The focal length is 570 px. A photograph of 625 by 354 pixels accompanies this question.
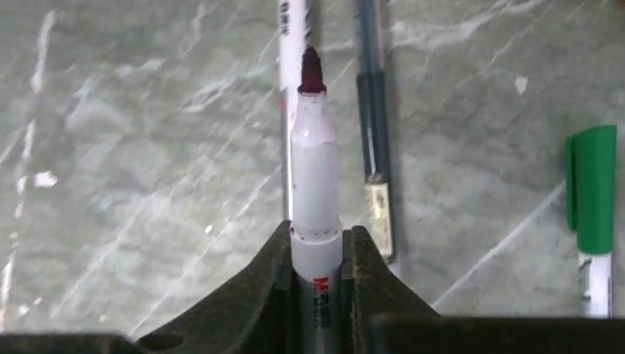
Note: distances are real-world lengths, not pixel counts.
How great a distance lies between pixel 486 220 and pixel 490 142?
28mm

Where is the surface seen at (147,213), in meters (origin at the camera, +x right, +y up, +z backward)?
(-0.062, -0.014, -0.219)

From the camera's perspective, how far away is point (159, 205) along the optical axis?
21.7 cm

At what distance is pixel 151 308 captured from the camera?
0.757 feet

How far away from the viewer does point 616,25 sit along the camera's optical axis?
0.545 feet

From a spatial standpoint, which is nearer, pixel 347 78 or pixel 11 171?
pixel 347 78

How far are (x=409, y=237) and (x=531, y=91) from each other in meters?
0.064

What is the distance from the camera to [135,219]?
0.724 ft

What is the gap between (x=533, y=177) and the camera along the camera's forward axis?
18.4cm

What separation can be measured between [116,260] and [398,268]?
11.0 centimetres

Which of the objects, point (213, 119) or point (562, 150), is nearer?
point (562, 150)

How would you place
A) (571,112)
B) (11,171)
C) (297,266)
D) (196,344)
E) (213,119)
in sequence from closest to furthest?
(196,344) → (297,266) → (571,112) → (213,119) → (11,171)

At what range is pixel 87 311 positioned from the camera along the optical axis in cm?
23.8

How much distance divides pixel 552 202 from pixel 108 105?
0.522ft

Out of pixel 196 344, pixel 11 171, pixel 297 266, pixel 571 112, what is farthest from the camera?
pixel 11 171

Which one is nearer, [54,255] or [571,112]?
[571,112]

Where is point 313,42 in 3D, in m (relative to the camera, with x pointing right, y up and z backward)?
(0.000, 0.044, -0.188)

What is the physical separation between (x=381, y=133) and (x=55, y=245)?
0.456 feet

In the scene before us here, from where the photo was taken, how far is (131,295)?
23.1 centimetres

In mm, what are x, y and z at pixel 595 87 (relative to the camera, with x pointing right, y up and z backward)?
(89, 28, -172)

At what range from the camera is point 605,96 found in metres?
0.172

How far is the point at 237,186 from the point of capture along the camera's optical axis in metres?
0.208

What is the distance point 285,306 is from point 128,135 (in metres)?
0.131
